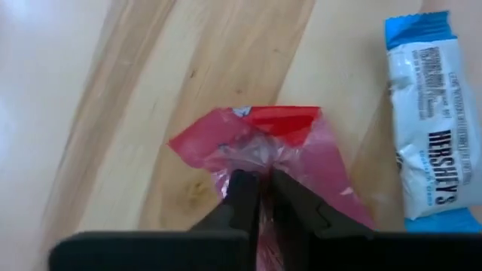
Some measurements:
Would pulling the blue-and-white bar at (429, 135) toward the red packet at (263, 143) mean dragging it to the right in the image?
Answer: No.
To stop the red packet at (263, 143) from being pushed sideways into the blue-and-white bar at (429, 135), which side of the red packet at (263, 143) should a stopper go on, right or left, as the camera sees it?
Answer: Right.
